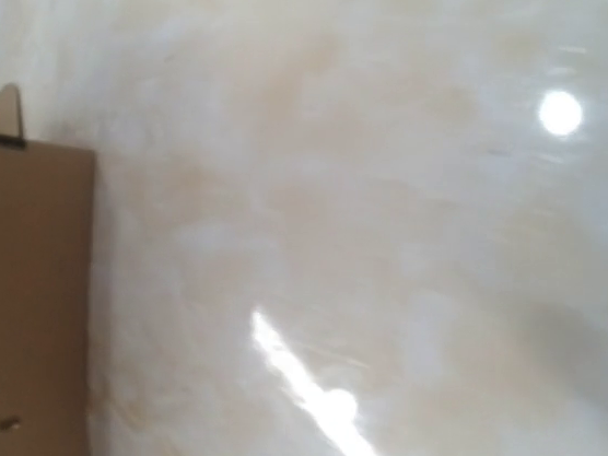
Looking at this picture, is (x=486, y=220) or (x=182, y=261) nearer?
(x=486, y=220)

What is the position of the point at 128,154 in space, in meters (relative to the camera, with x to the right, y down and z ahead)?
(-0.069, -0.029, 0.214)

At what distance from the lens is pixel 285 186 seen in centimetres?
17.1

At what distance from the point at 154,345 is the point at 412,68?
134mm

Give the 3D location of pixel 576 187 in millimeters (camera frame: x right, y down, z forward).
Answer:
(65, -10, 124)

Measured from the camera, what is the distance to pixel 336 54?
0.163 metres

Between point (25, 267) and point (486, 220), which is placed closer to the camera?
point (486, 220)

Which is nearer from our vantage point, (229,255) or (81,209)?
(229,255)

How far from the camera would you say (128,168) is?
214 millimetres

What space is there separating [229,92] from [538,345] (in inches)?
4.93

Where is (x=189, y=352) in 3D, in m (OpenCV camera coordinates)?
(-0.040, 0.044, 0.193)

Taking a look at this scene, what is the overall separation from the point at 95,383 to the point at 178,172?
9.8 centimetres

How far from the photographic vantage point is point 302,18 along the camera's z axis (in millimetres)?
170

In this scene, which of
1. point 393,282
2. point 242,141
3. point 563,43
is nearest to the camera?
point 563,43

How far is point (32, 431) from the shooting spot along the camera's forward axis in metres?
0.199

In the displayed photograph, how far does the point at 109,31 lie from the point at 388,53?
13.5cm

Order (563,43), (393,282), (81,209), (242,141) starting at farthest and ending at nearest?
1. (81,209)
2. (242,141)
3. (393,282)
4. (563,43)

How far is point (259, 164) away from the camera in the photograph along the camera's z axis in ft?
0.582

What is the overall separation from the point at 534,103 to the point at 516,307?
0.167ft

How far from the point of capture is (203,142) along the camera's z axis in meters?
0.191

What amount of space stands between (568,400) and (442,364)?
3.3cm

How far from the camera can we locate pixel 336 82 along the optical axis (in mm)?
162

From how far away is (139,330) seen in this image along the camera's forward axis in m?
0.208
